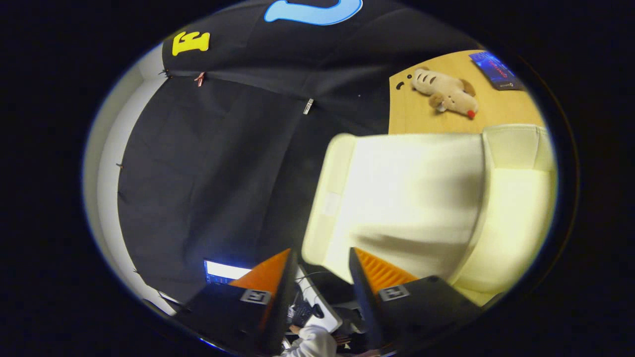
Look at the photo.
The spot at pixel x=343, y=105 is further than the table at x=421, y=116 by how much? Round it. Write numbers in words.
Forty-two centimetres
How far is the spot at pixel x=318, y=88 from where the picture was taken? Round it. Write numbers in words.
Seventy-three centimetres
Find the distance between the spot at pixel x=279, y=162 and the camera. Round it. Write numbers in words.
Seventy-seven centimetres
